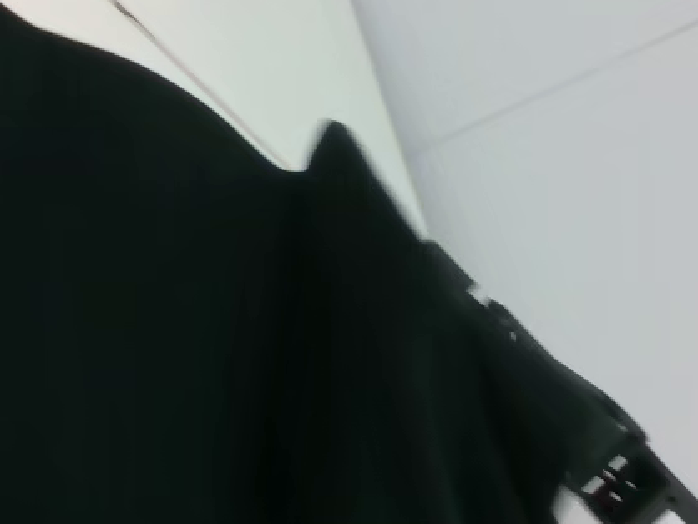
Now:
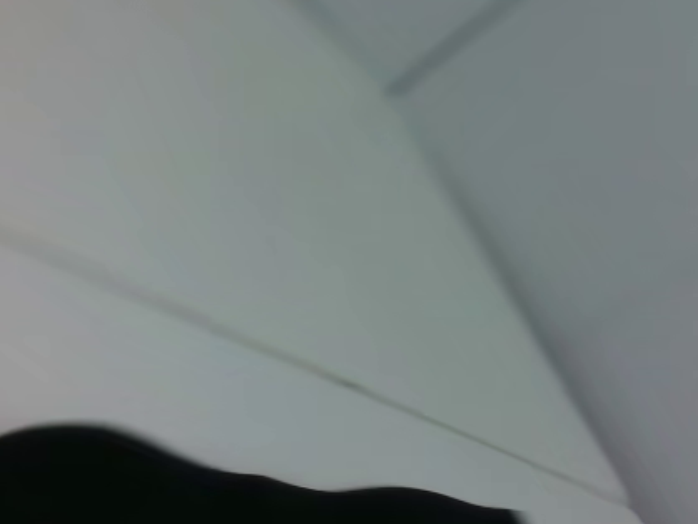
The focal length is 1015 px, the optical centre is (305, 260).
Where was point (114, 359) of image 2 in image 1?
out of view
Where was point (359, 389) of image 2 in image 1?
[121, 6]
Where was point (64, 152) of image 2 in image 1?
out of view
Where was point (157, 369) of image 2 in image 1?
out of view
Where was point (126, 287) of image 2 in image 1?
out of view
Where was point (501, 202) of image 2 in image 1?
out of view
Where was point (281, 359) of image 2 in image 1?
out of view
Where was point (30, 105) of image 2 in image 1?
out of view
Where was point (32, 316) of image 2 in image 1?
out of view
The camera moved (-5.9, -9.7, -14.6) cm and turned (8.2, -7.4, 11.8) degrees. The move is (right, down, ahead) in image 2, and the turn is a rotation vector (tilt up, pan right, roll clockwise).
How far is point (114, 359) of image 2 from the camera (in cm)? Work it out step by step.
Match in image 1: out of view, so can't triangulate
Estimated depth ≈ 36.7 cm
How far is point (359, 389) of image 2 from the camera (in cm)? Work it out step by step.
Match in image 1: (121, 6)
Lens distortion: small
With the camera's turn undone = (121, 6) rotated by (-8.2, 7.4, -11.8) degrees = (225, 186)
Parallax in y = 186 − 389 = -203 px
Pixels from centre = 186 − 260 = -74 px
Depth = (focal length × move down − pixels from centre × move ahead) ÷ parallax = (1015 × (-9.7) − (-74) × (-14.6)) ÷ (-203) = (-9845.5 − 1080.4) ÷ (-203) = -10925.9 ÷ (-203) = 53.8 cm
